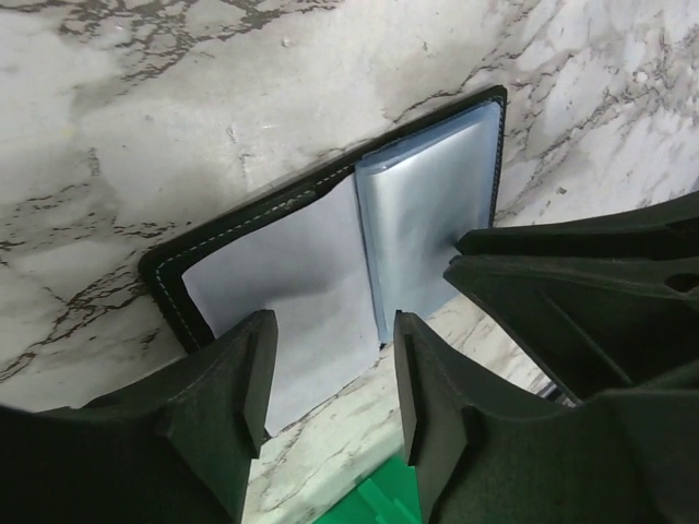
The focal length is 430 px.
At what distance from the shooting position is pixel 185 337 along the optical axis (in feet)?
0.449

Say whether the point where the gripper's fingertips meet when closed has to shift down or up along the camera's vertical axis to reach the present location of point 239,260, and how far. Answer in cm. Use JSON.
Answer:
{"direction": "up", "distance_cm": 2.1}

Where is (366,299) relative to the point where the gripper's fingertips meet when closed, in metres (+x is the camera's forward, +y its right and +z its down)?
(0.035, 0.012, -0.005)

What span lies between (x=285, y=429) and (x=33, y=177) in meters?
0.148

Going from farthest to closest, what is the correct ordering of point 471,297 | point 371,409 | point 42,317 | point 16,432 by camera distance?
point 371,409, point 471,297, point 42,317, point 16,432

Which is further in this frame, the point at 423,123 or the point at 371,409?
the point at 371,409

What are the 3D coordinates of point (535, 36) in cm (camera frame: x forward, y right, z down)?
(18.7, 8.1, -10.2)

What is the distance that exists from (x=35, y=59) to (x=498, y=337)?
0.311 metres

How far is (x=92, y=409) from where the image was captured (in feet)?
0.209

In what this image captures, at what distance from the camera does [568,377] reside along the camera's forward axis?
17.4 centimetres

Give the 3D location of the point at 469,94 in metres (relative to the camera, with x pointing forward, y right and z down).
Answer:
(0.176, 0.048, -0.071)

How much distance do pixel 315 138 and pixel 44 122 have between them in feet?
0.237

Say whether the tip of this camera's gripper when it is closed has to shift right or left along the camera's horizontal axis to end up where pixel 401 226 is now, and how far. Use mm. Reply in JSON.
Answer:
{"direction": "right", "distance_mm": 26}

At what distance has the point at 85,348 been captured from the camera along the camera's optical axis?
120 mm

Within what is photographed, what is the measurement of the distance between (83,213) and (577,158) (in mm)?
274

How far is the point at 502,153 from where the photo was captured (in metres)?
0.210

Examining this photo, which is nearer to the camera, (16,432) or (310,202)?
(16,432)

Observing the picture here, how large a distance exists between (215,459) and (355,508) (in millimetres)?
218

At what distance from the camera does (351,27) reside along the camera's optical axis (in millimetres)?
128

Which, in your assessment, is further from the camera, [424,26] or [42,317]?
[424,26]

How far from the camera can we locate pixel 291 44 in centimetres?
11.8

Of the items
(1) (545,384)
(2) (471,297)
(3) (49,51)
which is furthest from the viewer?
(1) (545,384)

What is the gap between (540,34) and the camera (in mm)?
189

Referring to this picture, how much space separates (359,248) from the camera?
168 millimetres

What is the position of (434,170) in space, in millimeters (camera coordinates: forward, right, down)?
(165, 31, -37)

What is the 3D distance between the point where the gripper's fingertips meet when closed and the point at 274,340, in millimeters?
21
